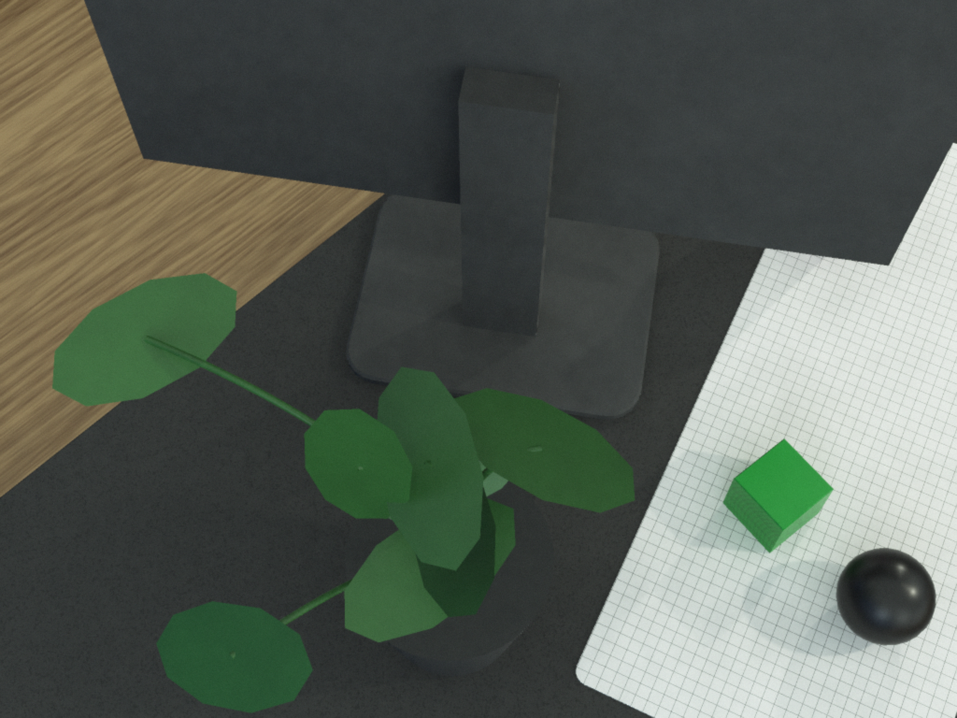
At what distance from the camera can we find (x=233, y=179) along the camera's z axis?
1873mm

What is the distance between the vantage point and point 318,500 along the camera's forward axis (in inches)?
38.07

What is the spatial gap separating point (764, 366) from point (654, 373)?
0.267 ft

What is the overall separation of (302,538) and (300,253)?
0.913m

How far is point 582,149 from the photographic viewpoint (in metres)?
0.843

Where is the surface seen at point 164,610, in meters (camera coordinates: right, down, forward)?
(-0.214, 0.172, 0.931)

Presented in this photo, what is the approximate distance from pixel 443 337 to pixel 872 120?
14.45 inches

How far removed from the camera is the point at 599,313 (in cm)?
102.4

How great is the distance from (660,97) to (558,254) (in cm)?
27.3

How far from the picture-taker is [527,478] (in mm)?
684

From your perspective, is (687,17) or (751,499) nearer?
(687,17)

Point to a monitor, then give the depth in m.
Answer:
(552, 139), 0.807 m

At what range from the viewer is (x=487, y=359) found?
100.7cm

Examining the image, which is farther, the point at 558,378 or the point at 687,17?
the point at 558,378

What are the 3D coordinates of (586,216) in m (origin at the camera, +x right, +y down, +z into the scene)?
(0.072, -0.095, 0.909)

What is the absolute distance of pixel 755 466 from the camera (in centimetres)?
92.6

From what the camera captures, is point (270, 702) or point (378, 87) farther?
point (378, 87)

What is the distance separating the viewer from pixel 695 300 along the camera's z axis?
104.1 centimetres
